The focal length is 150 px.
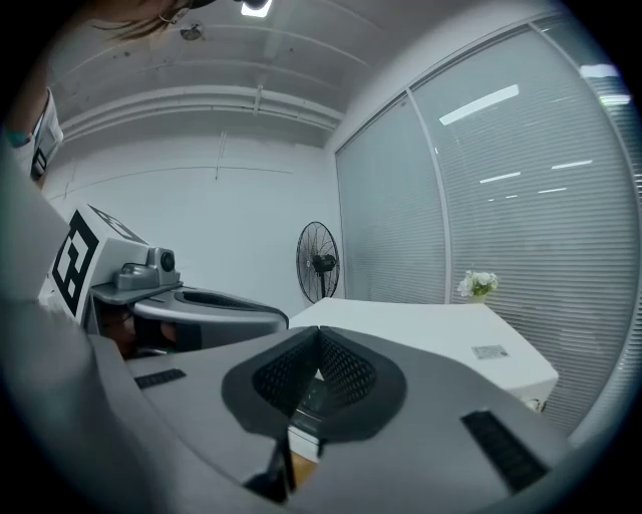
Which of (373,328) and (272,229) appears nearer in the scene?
(373,328)

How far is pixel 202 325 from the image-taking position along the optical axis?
6.9cm

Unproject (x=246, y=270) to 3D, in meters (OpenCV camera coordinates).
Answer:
(-0.791, 0.175, 1.482)

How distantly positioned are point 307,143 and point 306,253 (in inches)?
59.63

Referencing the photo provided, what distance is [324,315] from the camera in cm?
30.4

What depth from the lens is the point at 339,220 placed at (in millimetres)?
1689

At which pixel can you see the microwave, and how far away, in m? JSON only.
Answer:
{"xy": [441, 335], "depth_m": 0.175}

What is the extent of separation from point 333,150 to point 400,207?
1.24 metres

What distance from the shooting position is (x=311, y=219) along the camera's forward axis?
1.79 m

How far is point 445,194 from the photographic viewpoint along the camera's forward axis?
690mm

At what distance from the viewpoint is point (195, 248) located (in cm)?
125.7

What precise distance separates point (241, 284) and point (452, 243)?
1.79 meters

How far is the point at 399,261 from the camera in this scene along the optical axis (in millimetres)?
1033

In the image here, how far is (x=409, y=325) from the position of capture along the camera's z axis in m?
0.23

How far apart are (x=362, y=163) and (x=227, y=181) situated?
141.2cm

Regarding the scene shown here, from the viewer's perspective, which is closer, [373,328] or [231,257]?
[373,328]

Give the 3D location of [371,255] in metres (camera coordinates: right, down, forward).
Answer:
(0.437, 0.015, 1.291)

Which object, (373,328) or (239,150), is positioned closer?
(373,328)
